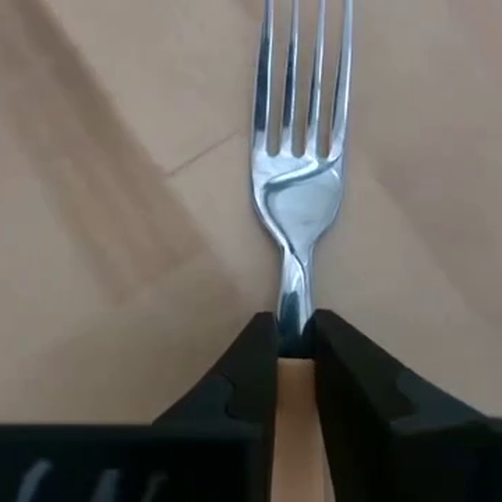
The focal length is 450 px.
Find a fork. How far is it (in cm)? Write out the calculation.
Pixel: (299, 180)
Endpoints: (251, 174), (343, 180)
Apparent span = √((343 - 251)² + (180 - 174)²) = 92 px
Physical span ≈ 2.3 cm
Depth = focal length × physical span / apparent span = 450 × 2.3 / 92 = 11.2 cm
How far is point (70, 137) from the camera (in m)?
0.11
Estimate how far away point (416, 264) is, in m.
0.12
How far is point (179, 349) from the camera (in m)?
0.11
